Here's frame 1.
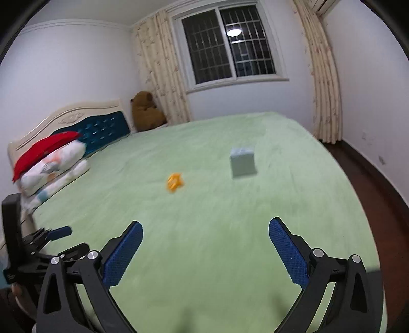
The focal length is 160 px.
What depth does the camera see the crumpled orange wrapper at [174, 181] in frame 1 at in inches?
approximately 17 inches
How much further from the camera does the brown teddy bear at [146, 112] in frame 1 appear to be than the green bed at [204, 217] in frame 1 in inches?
approximately 73 inches
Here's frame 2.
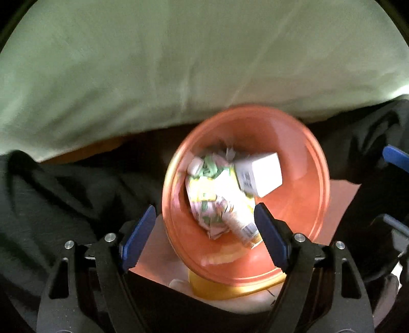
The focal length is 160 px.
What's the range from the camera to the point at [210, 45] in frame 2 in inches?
approximately 3 inches
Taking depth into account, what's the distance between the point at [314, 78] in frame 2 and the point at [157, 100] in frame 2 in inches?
approximately 6 inches
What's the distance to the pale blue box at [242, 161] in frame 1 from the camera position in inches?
approximately 16 inches
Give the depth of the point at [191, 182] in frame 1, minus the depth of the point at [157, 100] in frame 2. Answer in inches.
12 inches
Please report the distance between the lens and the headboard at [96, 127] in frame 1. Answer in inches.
approximately 60 inches
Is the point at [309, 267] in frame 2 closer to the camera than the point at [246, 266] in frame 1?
yes
